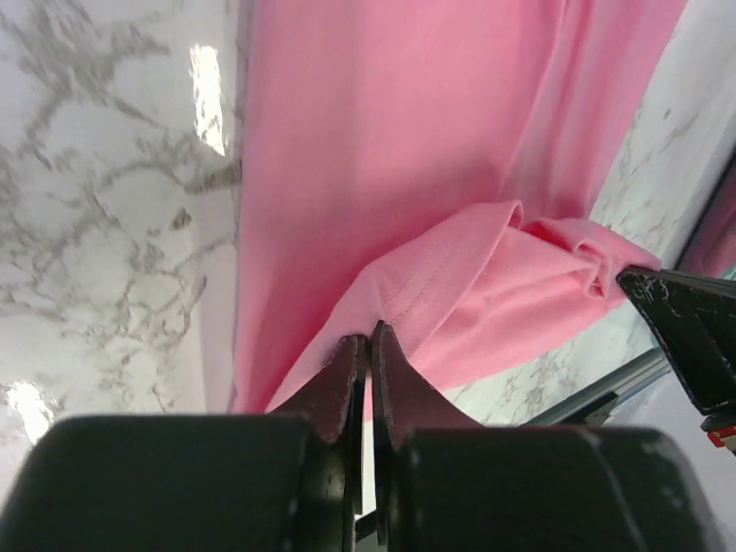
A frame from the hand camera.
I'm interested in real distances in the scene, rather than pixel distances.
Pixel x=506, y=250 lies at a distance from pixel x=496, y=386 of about 192 millimeters.
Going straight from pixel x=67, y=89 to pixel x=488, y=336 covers 212 millimeters.
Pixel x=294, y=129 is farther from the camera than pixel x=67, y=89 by 39 millimeters.
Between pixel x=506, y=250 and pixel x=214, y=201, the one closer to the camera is pixel x=214, y=201.
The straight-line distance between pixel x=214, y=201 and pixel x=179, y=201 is 11 millimeters.
